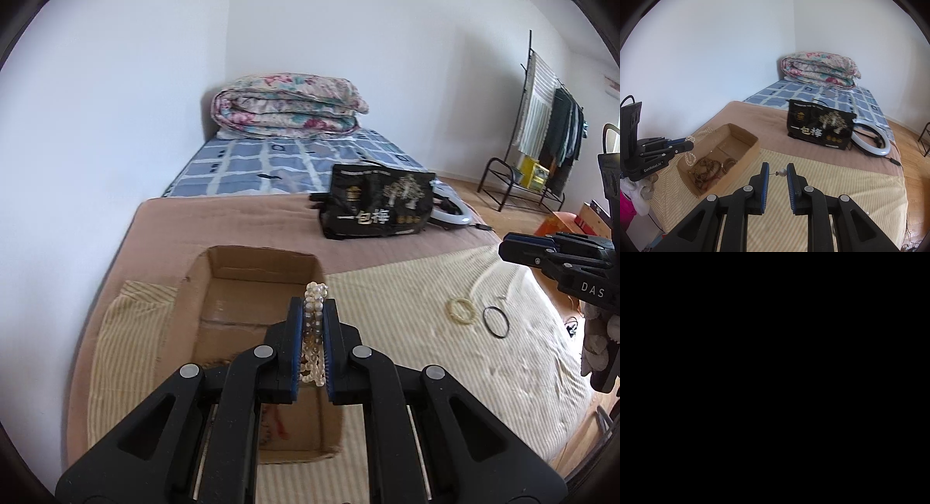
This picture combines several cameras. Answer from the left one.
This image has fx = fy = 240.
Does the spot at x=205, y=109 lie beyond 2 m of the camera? no
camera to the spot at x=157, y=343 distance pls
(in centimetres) 24.7
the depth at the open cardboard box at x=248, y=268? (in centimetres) 34.0
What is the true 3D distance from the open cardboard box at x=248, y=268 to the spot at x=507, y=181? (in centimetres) 206.0
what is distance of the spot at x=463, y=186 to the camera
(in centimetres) 175.9
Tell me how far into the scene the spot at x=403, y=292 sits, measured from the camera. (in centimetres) 36.9
